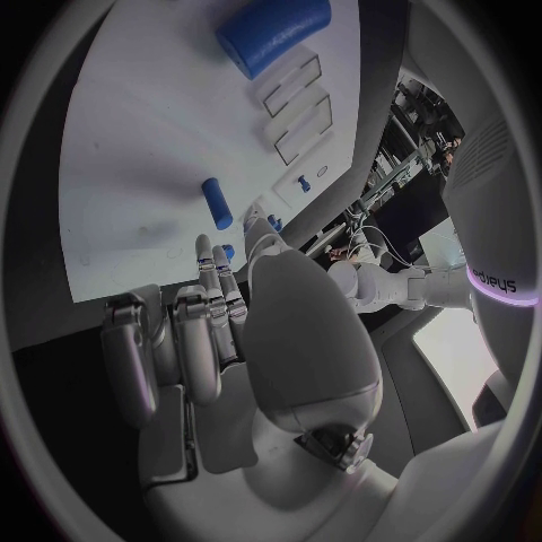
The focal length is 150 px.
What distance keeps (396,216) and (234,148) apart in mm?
1507

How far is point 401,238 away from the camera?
1.050m

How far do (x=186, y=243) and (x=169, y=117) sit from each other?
135 millimetres

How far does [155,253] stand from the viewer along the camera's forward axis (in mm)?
155

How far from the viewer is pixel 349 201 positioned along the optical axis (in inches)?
22.64

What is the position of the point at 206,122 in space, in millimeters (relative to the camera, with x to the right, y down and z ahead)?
(-45, -88, 87)

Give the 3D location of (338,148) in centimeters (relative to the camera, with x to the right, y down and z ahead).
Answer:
(12.0, -16.4, 20.7)

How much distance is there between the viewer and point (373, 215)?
119.2cm

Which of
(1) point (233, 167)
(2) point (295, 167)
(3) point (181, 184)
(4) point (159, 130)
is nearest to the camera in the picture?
(4) point (159, 130)

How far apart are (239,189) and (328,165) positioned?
172 mm

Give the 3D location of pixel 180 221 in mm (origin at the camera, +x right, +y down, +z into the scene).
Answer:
(-93, -41, 144)

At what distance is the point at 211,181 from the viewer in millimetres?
123

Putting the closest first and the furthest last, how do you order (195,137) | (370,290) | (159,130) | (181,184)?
(159,130)
(195,137)
(181,184)
(370,290)

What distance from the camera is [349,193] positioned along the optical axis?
484 millimetres

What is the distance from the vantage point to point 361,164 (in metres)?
0.321

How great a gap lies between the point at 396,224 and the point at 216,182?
1546 millimetres

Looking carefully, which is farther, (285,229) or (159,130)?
(285,229)

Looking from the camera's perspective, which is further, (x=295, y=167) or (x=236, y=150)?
(x=295, y=167)

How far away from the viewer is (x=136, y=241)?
0.117 m

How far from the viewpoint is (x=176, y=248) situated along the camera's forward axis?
17.8cm

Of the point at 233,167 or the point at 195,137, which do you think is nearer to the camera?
the point at 195,137

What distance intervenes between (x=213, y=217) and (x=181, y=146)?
0.053 metres

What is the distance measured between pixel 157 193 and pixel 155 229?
1.60 inches
